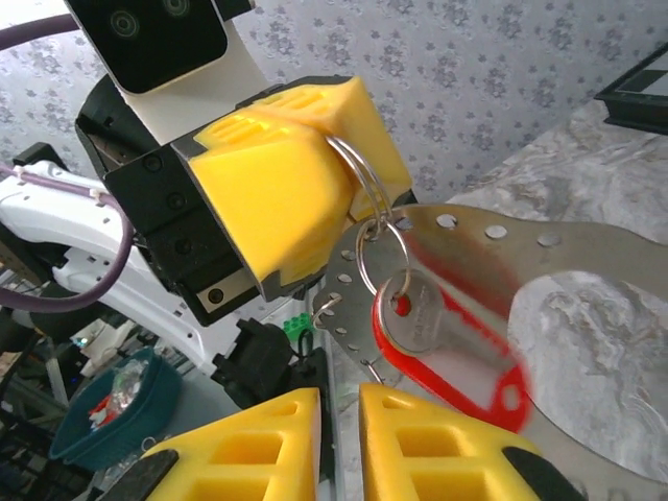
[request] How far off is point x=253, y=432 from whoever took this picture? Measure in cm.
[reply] 7.1 cm
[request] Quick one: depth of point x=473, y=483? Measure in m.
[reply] 0.059 m
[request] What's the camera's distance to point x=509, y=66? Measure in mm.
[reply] 645 mm
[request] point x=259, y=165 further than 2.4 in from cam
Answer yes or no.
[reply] yes
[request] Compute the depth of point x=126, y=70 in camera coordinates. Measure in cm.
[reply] 13.7 cm
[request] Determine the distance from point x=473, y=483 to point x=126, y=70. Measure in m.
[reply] 0.153 m
